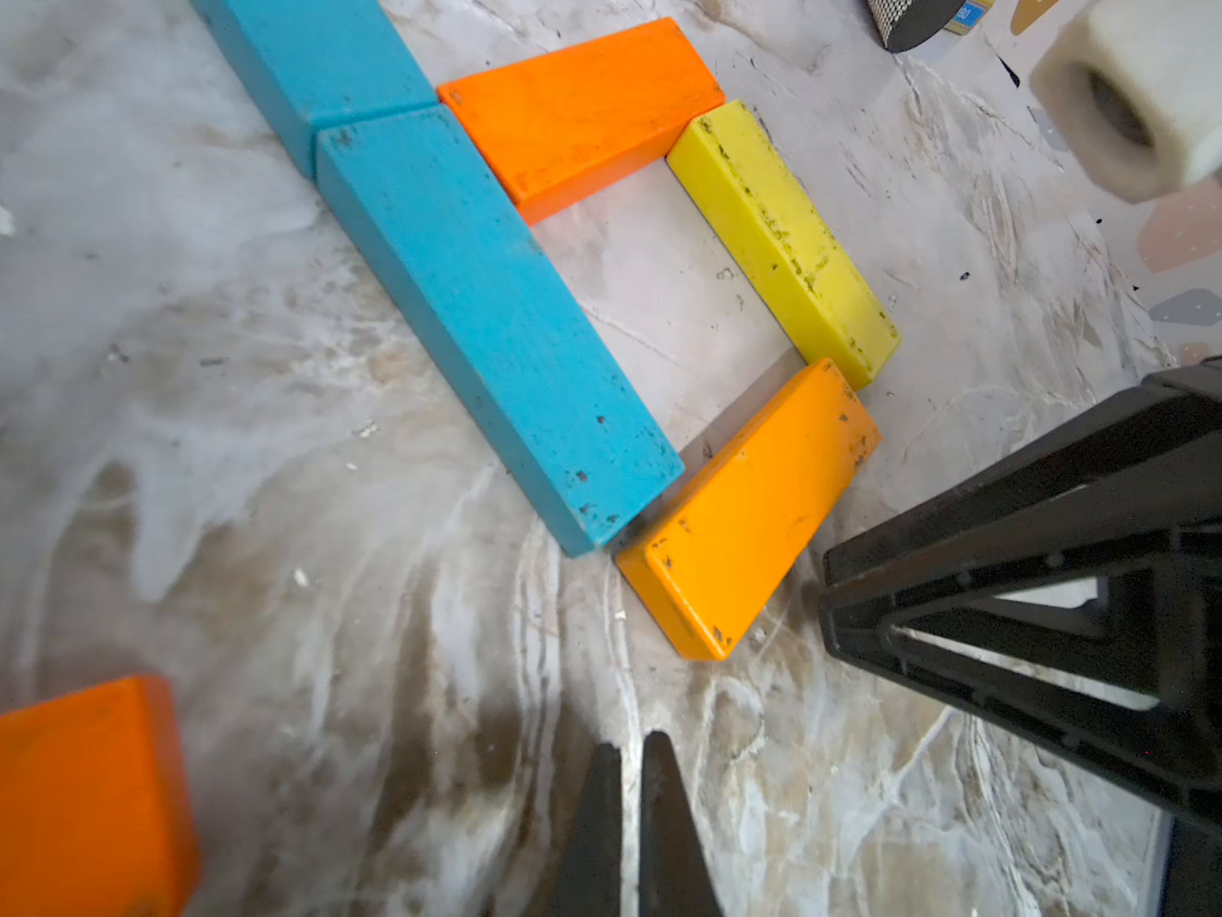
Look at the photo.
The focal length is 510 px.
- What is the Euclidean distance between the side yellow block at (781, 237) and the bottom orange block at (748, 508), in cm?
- 8.2 cm
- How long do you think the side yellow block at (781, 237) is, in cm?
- 8.8 cm
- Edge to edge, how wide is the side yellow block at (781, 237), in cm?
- 3.0 cm
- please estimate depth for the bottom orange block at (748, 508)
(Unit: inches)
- 4.7 in
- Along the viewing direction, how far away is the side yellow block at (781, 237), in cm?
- 15.1 cm
